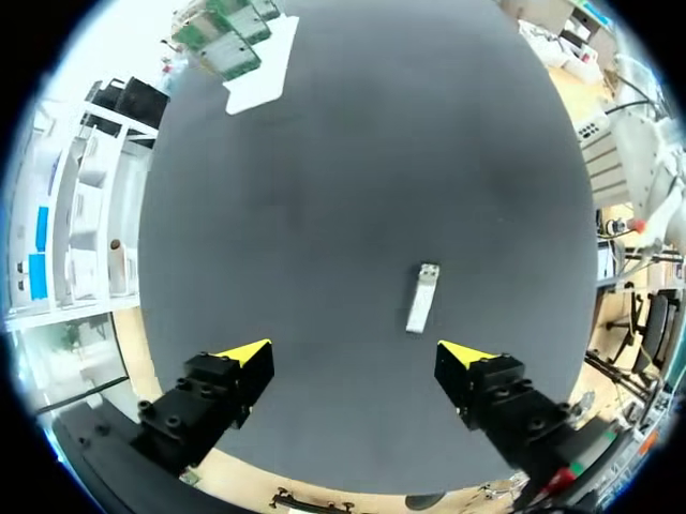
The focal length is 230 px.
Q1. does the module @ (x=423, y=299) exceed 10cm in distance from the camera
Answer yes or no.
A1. Yes

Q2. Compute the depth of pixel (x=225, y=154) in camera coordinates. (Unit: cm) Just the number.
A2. 22.0

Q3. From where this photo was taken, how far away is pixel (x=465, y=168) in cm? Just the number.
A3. 17.3

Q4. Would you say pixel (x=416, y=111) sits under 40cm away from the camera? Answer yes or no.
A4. Yes

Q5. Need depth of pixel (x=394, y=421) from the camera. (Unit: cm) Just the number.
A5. 18.2

